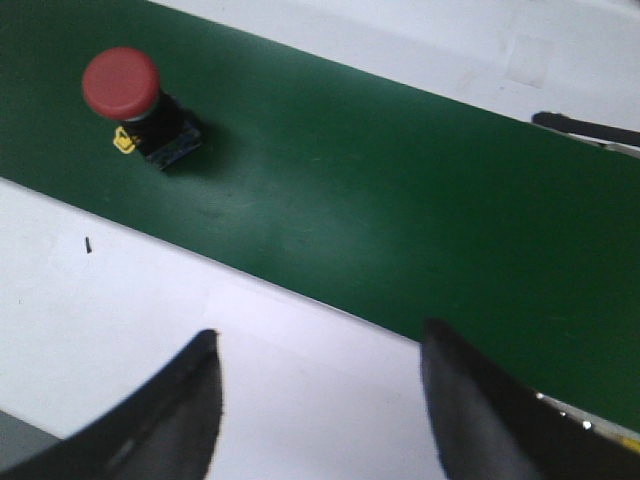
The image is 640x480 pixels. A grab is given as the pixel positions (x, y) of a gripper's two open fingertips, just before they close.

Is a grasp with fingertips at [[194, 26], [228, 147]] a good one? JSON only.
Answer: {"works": false, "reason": "misses"}

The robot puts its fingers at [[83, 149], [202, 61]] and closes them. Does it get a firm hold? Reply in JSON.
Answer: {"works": true}

